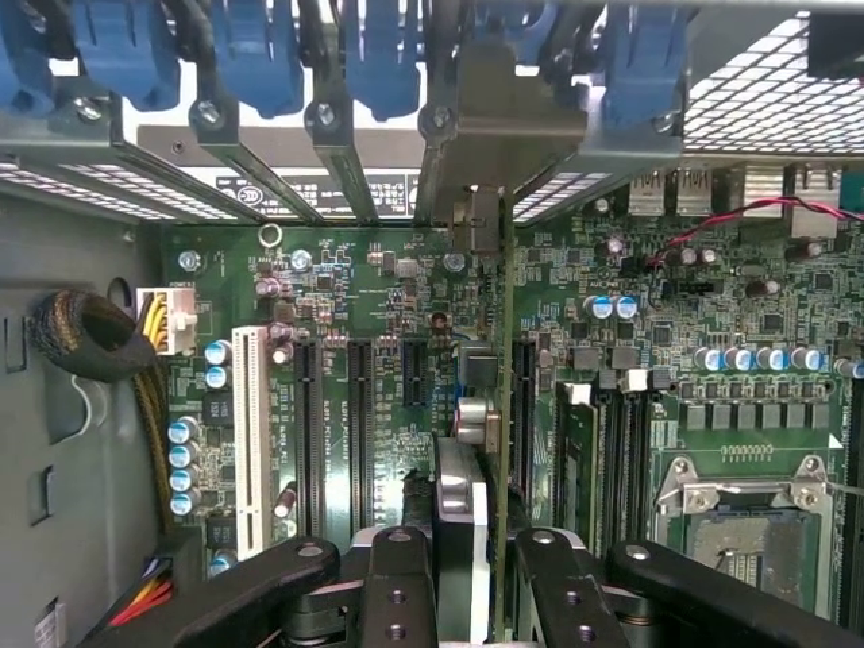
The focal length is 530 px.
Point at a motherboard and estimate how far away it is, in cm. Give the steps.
Position in the image: (685, 401)
Opposite edges: (170, 367), (850, 419)
Size in the image = sqrt((850 - 170)^2 + (419 - 367)^2) = 682 px
Actual size: about 27.4 cm
Distance = focal length * actual size / size in the image = 530 * 27.4 / 682 = 21.3 cm
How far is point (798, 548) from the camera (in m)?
0.218
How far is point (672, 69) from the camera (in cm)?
8.3
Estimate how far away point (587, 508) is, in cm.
18.5
